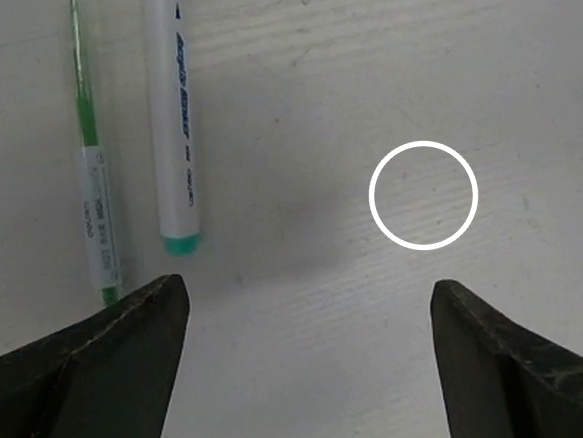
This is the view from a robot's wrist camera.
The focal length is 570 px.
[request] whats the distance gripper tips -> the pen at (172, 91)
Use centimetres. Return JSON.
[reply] {"answer_cm": 8.6}
